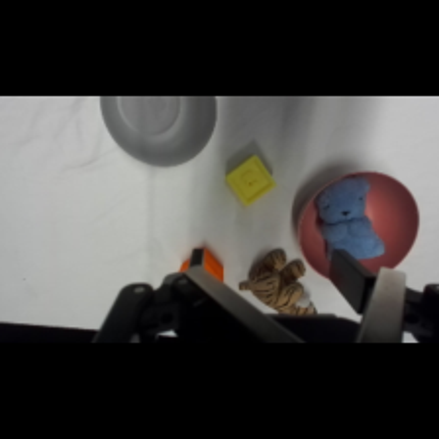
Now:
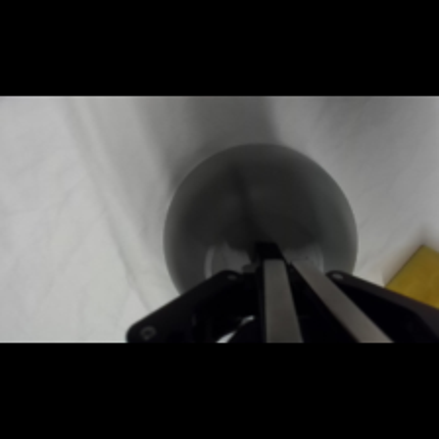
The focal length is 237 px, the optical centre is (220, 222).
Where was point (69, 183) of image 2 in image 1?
out of view
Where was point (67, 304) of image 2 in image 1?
[26, 109]
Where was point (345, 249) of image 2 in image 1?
[198, 121]
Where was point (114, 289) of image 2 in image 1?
[63, 110]
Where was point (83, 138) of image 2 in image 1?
out of view
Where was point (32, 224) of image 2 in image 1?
out of view
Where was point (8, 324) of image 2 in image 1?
out of view
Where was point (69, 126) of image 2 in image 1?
out of view
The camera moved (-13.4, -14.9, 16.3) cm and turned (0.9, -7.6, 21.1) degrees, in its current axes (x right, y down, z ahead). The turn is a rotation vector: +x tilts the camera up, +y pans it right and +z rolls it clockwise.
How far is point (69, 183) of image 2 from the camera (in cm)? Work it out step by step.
Same point in image 1: out of view, so can't triangulate
Depth by eye ≈ 22.1 cm
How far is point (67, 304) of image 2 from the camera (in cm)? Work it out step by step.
Same point in image 1: (26, 109)
Lens distortion: small
Without the rotation = (26, 109) rotated by (-0.9, 7.6, -21.1) degrees = (51, 188)
Disparity in y = 188 - 304 = -116 px
Pixels from centre = 188 - 222 = -34 px
Depth = (focal length × move down - pixels from centre × move ahead) / disparity = (237 × (-14.9) - (-34) × 16.3) / (-116) = (-3531.3 - (-554.2)) / (-116) = -2977.1 / (-116) = 25.7 cm
